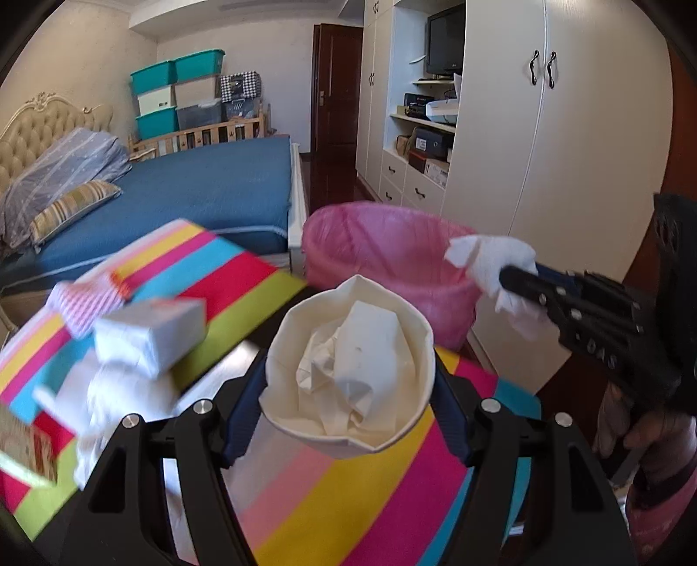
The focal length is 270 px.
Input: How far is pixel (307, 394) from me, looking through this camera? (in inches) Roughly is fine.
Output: 4 inches
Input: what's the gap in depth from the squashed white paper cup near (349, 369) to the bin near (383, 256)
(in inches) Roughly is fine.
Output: 15 inches
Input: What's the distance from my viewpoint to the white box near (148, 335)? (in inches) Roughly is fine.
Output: 5 inches
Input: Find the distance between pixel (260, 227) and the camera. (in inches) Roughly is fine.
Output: 31 inches
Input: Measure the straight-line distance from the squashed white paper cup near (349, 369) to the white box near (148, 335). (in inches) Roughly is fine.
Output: 5 inches
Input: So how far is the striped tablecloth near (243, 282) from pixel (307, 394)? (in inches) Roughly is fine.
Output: 9 inches
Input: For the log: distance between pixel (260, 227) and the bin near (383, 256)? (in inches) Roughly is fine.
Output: 18 inches
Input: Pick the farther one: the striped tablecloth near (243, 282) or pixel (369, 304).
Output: the striped tablecloth near (243, 282)
